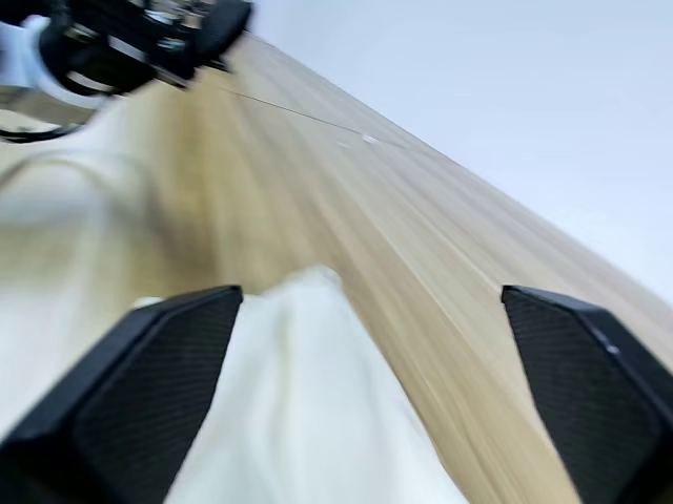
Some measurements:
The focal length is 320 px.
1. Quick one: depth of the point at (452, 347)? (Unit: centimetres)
28.4 cm
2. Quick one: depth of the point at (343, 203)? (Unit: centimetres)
45.4 cm
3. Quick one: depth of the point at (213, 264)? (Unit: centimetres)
26.6 cm
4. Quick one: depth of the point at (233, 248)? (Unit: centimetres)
29.2 cm
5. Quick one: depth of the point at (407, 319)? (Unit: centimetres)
29.5 cm
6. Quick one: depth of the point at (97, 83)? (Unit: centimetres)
22.6 cm
